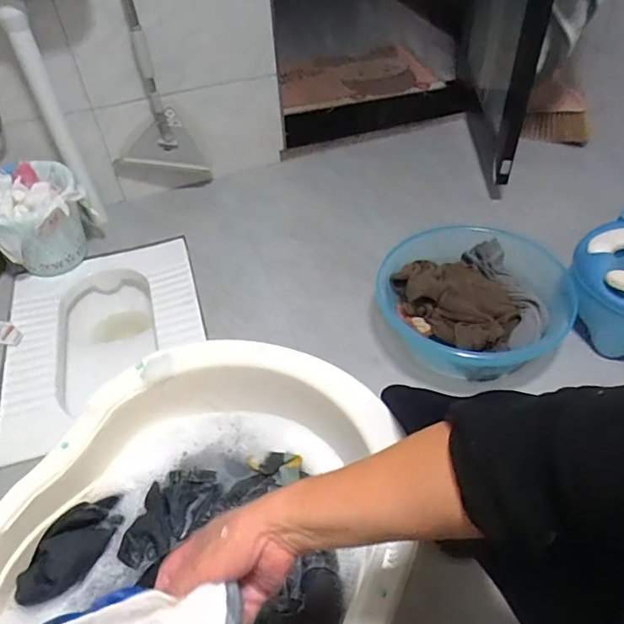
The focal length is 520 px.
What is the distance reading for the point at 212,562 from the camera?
416 mm

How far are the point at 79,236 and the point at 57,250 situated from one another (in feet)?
0.210

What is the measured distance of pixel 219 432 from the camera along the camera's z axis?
0.877 metres

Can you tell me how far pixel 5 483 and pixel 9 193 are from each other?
70.2 cm

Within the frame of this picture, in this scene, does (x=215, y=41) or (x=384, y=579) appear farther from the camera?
(x=215, y=41)

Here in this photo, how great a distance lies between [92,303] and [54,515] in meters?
0.744

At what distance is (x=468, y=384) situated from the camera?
1.015 metres

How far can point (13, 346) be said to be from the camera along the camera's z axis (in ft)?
3.882

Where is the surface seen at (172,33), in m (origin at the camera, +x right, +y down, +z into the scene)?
(-0.380, -0.759, 1.429)

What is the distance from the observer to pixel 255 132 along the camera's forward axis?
1542 millimetres

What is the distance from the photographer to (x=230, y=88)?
146.2 centimetres

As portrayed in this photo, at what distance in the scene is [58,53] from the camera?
4.114 ft

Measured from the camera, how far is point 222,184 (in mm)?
1567

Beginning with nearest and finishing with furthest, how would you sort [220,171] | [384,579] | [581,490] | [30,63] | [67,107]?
1. [581,490]
2. [384,579]
3. [30,63]
4. [67,107]
5. [220,171]

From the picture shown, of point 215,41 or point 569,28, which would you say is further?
point 215,41

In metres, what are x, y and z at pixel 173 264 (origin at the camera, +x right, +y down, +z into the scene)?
(-0.358, -0.123, 1.356)

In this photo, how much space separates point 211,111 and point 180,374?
911 mm

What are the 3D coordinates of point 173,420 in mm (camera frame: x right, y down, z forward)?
(-228, 178, 862)

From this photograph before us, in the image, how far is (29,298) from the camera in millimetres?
1294

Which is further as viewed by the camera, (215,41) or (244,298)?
(215,41)

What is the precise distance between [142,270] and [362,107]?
3.091 feet

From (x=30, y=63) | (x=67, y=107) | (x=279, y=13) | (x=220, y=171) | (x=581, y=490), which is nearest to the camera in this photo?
(x=581, y=490)

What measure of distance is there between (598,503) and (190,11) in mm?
1481
